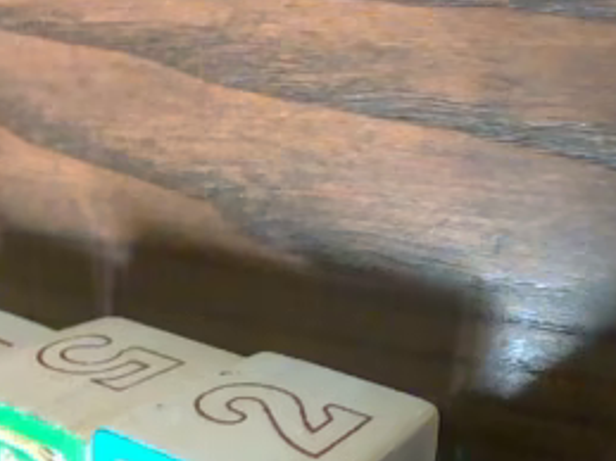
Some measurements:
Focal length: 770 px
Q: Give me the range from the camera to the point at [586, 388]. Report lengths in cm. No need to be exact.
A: 9 cm.
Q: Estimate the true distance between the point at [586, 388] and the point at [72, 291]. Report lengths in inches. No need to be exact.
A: 3 in.
